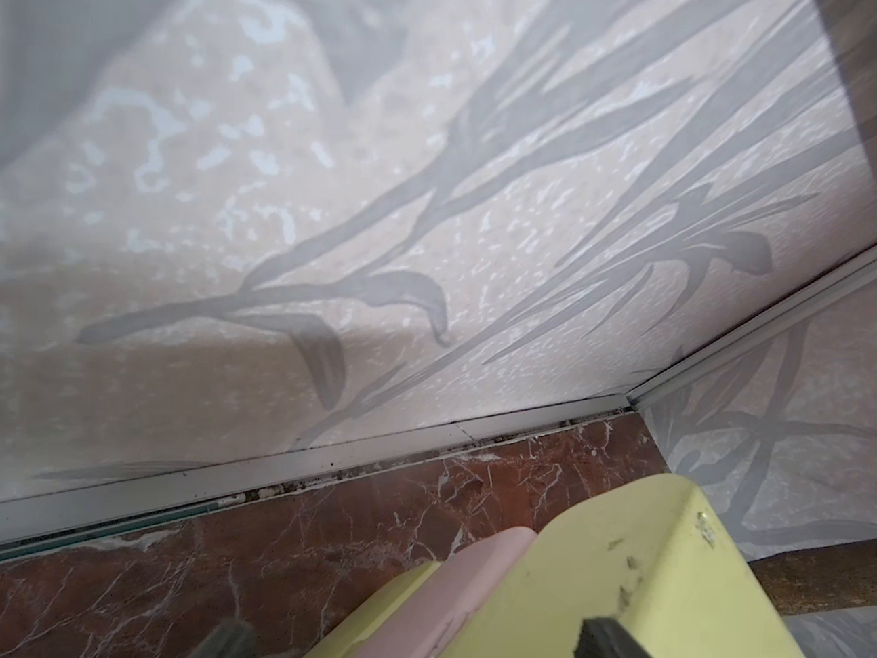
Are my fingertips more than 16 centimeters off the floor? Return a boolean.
True
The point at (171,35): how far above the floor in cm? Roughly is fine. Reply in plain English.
Its height is 24 centimeters.
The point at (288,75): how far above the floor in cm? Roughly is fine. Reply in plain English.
Its height is 24 centimeters.
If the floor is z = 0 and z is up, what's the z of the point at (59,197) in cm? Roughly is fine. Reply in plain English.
It's 19 centimeters up.
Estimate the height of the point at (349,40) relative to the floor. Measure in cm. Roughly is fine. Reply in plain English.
It's 26 centimeters up.
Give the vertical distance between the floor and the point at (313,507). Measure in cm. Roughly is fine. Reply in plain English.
Its height is 0 centimeters.
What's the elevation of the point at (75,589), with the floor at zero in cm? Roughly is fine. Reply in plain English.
It's 0 centimeters up.
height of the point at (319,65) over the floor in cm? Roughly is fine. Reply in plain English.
Its height is 25 centimeters.
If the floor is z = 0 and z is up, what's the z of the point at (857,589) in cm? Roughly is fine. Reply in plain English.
It's 17 centimeters up.
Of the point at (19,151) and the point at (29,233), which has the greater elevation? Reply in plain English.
It's the point at (19,151).
